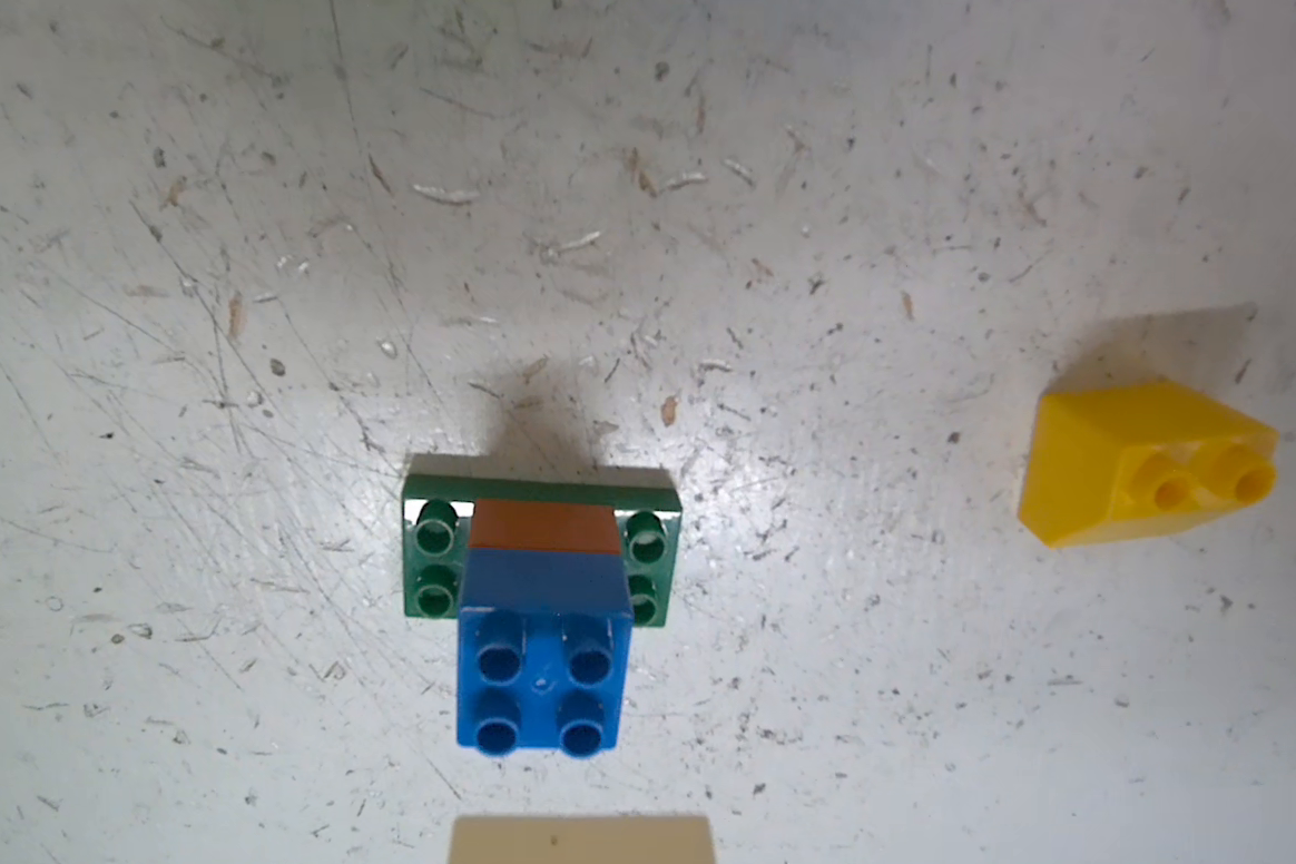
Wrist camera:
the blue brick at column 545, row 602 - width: 0.030 metres
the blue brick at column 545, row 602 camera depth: 0.130 metres
